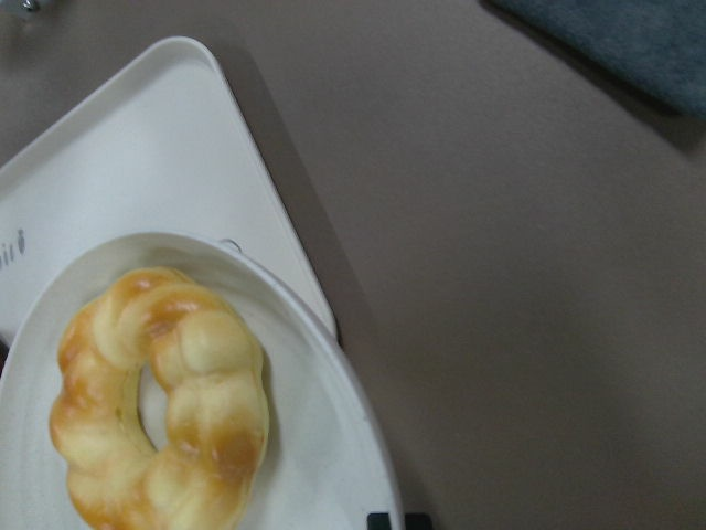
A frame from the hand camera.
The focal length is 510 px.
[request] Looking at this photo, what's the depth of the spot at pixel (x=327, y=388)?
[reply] 17.5 cm.
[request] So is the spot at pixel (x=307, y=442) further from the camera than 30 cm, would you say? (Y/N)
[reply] N.
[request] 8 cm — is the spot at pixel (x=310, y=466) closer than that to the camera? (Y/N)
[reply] N.
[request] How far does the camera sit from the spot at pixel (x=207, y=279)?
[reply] 19.9 cm.
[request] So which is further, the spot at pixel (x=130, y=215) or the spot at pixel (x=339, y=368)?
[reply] The spot at pixel (x=130, y=215).
